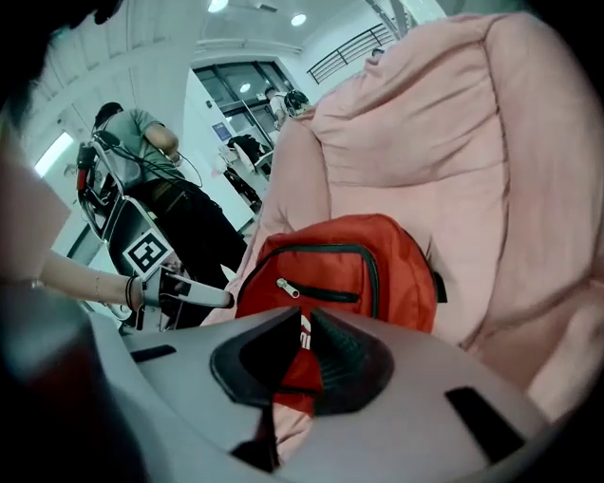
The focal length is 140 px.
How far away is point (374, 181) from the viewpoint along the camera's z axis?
24.6 cm

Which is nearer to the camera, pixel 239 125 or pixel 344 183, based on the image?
pixel 344 183

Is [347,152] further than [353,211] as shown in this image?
No

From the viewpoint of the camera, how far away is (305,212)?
13.72 inches

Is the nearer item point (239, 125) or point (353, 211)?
point (353, 211)

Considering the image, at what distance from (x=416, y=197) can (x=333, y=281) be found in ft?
0.634

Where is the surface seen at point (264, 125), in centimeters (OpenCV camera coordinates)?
(-107.7, -326.6, 333.0)

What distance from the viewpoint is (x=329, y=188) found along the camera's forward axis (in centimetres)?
34.0

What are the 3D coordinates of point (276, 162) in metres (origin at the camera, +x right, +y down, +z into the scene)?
(-0.070, -0.217, 0.363)

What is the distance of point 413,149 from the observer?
0.156 metres

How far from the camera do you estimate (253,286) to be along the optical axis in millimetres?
254

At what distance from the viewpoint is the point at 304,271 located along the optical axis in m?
0.230

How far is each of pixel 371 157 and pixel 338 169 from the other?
3.78 inches

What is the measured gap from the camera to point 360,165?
24.7 centimetres

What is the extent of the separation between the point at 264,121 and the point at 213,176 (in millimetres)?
2562

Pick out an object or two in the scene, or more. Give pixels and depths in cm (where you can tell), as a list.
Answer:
- backpack [349,269]: 19.4 cm
- seat [453,161]

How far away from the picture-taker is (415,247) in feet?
0.509

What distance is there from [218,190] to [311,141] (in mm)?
2472
